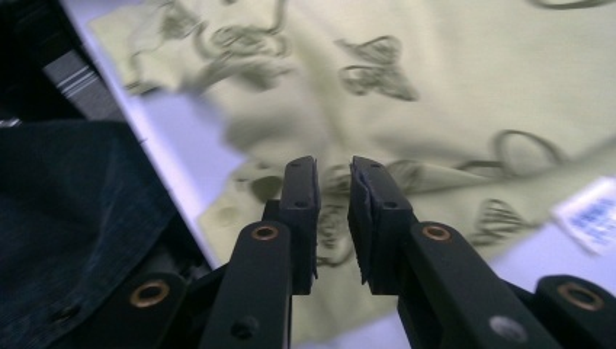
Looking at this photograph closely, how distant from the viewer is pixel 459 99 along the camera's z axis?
4.62 inches

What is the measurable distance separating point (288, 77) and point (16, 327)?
0.761 feet

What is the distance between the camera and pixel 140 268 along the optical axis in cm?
22.1

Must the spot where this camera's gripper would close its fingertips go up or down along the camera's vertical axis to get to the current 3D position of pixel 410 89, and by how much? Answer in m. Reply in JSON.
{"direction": "up", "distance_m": 0.040}

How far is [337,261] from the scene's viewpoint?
117 mm

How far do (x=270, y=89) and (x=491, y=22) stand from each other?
0.117 m

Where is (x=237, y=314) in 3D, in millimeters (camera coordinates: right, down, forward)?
(-11, 22, 49)

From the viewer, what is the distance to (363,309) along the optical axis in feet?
0.379

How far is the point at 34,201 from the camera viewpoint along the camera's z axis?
25.3cm

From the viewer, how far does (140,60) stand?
0.189 m

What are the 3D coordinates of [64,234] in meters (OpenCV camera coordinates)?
(-0.185, 0.046, 0.239)

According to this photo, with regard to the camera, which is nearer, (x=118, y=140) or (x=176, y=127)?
(x=176, y=127)

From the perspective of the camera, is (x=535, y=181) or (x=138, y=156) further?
(x=138, y=156)

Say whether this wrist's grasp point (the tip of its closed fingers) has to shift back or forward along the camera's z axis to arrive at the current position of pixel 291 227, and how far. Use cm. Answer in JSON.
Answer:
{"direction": "back", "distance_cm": 3.8}

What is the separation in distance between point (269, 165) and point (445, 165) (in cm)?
6.9

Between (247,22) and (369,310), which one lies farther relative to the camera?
(247,22)

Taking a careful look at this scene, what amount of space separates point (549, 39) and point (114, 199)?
0.297m

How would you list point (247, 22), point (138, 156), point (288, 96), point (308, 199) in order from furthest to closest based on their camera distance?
point (138, 156)
point (247, 22)
point (288, 96)
point (308, 199)

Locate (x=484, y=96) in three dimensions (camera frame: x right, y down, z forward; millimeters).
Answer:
(67, -29, 119)

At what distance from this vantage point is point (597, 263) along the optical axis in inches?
4.68

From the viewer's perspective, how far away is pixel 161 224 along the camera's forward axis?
0.747 ft

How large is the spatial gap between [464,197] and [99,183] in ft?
0.905

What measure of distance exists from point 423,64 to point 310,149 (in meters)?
0.058

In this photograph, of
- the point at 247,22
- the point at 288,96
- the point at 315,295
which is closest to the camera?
the point at 315,295

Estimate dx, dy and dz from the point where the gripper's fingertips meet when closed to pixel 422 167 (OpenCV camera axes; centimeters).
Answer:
(3.2, -0.9, 0.1)

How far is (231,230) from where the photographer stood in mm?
122

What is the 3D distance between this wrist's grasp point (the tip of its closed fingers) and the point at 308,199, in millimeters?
35
